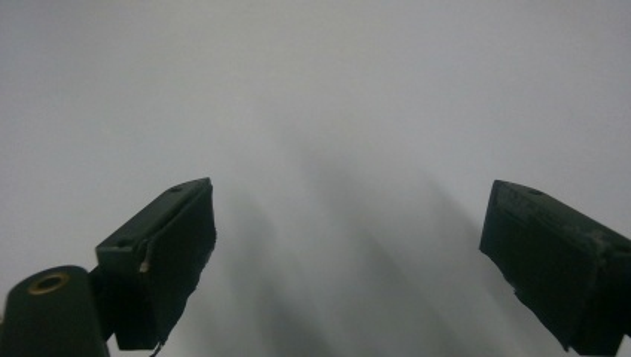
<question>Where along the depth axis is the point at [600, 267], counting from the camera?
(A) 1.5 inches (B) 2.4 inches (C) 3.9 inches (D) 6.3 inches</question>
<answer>B</answer>
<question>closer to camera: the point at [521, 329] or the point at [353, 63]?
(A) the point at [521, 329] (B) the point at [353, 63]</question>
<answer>A</answer>
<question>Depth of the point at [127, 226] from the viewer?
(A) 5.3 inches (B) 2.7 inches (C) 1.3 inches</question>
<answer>B</answer>
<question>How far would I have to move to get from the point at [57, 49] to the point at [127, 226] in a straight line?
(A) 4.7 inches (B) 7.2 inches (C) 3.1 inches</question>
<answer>B</answer>
